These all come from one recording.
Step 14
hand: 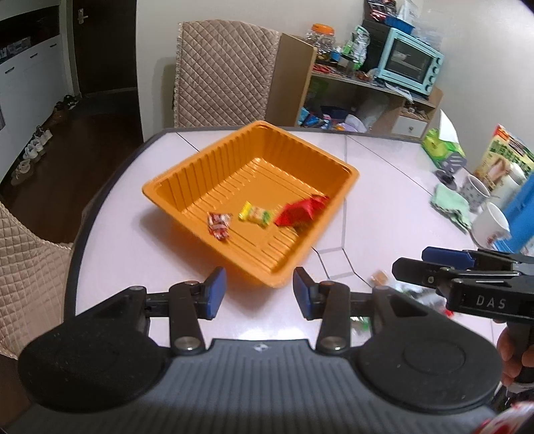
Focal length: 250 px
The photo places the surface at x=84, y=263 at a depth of 279 millimeters.
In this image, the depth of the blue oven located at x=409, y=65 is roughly 1021 millimeters.
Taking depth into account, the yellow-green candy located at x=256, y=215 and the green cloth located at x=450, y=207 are 467 millimeters apart.
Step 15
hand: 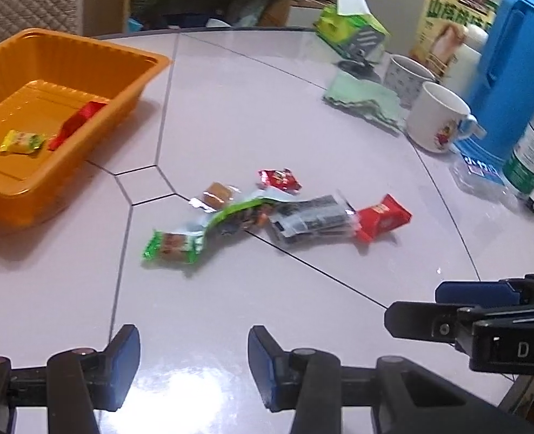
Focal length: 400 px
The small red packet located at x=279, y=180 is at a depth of 408 millimeters.
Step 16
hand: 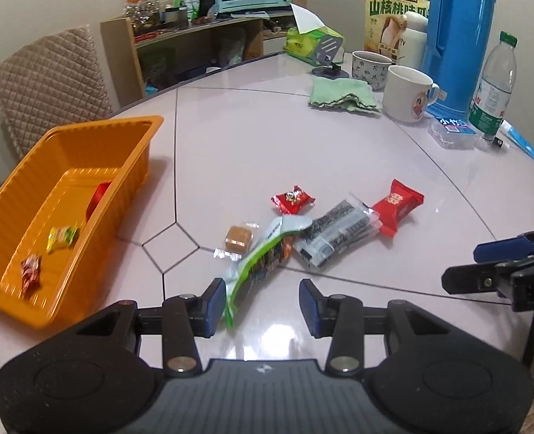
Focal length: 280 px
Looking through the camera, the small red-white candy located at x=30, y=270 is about 218 millimeters away.
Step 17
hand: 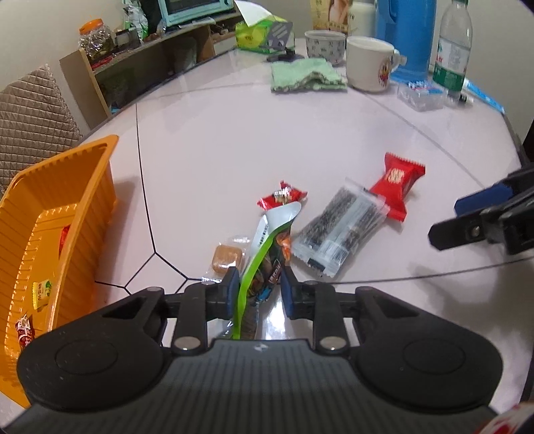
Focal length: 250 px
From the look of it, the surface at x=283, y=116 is 331 millimeters from the camera.
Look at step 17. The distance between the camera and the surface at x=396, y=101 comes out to 351 millimeters.
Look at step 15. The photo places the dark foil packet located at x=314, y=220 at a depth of 366 millimeters.
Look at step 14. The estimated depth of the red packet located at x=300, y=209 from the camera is 354 millimeters.
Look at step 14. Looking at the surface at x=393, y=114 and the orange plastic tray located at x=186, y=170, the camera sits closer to the orange plastic tray located at x=186, y=170.
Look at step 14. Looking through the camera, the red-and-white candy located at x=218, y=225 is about 341 millimeters away.
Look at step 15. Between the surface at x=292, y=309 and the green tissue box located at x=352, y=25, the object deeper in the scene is the green tissue box located at x=352, y=25.
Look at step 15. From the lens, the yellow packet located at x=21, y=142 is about 346 millimeters away.
